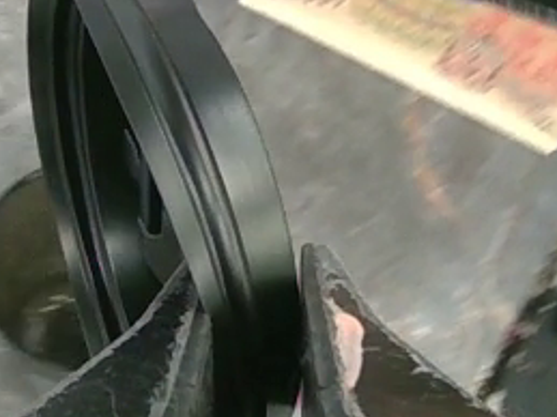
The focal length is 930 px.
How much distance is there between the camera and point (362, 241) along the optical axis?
1.633 ft

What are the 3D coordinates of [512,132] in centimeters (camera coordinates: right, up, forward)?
(14.1, 4.7, 55.9)

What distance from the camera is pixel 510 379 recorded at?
47.9 centimetres

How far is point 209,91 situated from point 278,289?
2.7 centimetres

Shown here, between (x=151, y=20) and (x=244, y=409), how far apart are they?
0.176ft

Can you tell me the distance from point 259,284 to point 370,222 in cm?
38.9

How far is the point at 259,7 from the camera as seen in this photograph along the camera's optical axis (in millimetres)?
556

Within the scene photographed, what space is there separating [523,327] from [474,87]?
0.143 meters

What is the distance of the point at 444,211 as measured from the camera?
0.521m

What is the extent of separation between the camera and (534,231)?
0.530 meters

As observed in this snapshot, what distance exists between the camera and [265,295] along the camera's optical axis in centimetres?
12.1

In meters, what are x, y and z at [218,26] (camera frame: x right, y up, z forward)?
(-0.036, 0.107, 0.543)

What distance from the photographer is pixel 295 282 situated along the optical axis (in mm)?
124

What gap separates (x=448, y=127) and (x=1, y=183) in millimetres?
257

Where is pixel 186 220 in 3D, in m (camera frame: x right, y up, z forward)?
(-0.012, -0.001, 0.116)

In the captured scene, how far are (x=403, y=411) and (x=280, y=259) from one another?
0.040m

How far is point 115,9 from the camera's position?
12.6 cm

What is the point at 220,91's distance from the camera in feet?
0.403
